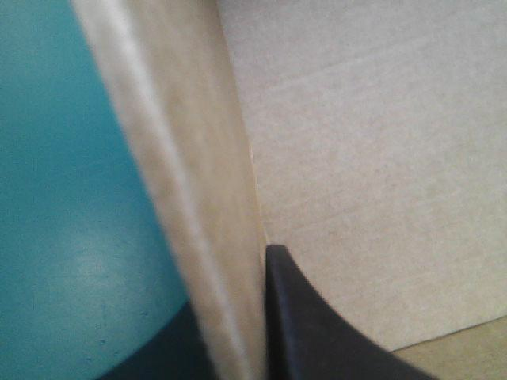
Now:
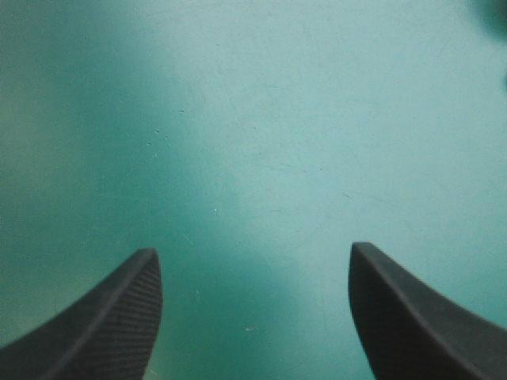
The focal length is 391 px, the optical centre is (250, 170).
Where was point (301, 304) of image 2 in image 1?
out of view
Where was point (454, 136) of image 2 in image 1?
out of view
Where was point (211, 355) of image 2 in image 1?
out of view
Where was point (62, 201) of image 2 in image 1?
out of view
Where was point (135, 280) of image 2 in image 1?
on the gripper
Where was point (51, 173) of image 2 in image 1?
out of view
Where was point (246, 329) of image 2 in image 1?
out of view
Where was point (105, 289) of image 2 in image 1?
on the gripper
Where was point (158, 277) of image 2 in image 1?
on the gripper
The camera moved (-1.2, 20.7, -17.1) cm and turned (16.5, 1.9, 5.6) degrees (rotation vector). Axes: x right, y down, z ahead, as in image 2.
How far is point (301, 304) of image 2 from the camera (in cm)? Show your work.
Same point in image 1: out of view, so can't triangulate
Depth by eye ≈ 31.8 cm
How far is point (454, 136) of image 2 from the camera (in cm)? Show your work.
Same point in image 1: out of view, so can't triangulate
Depth by eye ≈ 34.6 cm
